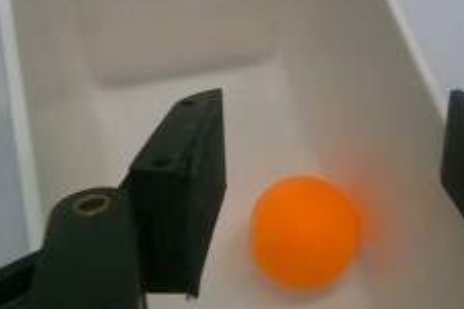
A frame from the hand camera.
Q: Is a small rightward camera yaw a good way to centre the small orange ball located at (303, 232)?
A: Yes
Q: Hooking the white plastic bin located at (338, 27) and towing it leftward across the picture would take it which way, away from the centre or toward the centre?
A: Toward the centre
